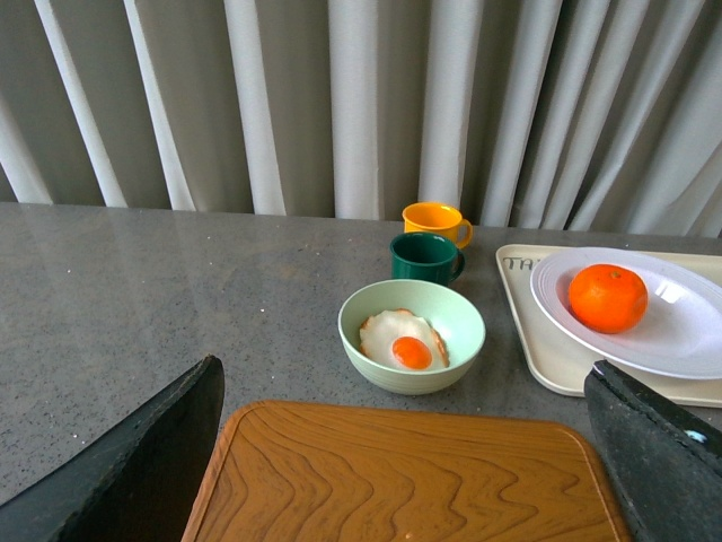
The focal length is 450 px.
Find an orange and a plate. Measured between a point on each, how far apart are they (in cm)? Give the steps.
Orange: pixel (607, 294), depth ≈ 44.3 cm
Plate: pixel (675, 341), depth ≈ 45.9 cm
Difference across the image ≈ 9.4 cm
Depth difference = 45.9 - 44.3 = 1.6 cm
Total distance = sqrt(difference across the image^2 + depth difference^2) = sqrt(9.4^2 + 1.6^2) = 9.5 cm
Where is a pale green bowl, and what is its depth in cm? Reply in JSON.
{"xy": [452, 315], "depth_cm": 43.8}
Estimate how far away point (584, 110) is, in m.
0.577
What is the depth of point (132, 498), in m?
0.067
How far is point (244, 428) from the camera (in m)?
0.354
